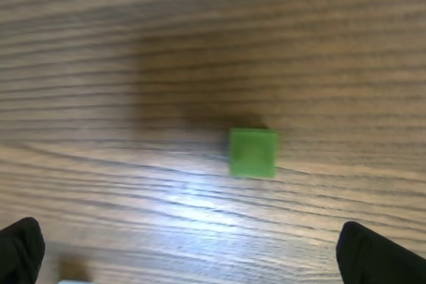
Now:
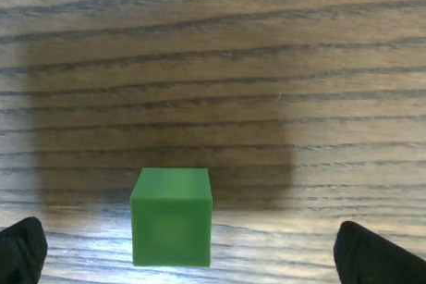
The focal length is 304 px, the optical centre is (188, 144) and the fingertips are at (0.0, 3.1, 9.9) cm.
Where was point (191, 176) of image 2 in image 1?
[261, 129]
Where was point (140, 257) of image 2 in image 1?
[235, 168]
